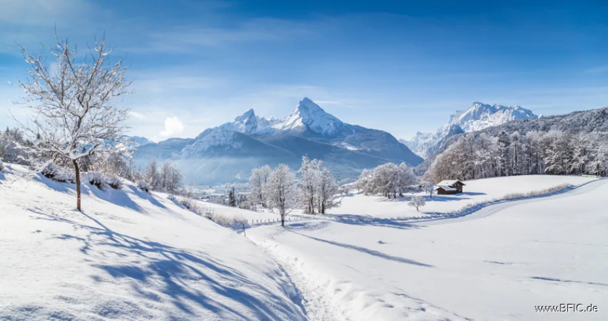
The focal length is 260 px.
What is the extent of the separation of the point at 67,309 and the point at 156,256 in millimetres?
3452

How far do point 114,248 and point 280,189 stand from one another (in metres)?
28.1

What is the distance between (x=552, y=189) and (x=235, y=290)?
2936 inches

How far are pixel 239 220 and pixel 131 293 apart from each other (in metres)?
29.0

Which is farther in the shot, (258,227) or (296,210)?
(296,210)

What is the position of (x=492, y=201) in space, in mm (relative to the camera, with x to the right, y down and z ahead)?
(34437, 7543, 48250)

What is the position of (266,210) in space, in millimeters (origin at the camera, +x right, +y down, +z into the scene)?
(-8894, 11858, 62531)

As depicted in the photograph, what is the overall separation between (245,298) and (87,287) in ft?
9.30

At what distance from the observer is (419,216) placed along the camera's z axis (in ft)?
141

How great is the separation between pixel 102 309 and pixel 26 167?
47.7 feet

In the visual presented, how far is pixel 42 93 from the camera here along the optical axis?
31.4ft

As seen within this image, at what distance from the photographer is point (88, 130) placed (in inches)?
406

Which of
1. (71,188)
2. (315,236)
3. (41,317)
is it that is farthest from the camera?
(315,236)

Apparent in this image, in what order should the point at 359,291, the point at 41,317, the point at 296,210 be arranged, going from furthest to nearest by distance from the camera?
the point at 296,210 > the point at 359,291 > the point at 41,317

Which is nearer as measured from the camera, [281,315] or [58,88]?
[281,315]

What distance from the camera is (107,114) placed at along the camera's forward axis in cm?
1077

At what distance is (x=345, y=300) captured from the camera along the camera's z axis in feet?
27.9

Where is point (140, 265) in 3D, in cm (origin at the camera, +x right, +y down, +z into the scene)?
(-317, 203, 515)

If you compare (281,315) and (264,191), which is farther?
(264,191)

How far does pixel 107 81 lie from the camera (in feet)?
35.1

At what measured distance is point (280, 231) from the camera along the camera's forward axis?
27.8 meters

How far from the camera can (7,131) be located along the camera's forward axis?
141 feet

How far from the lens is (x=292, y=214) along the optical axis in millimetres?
47344
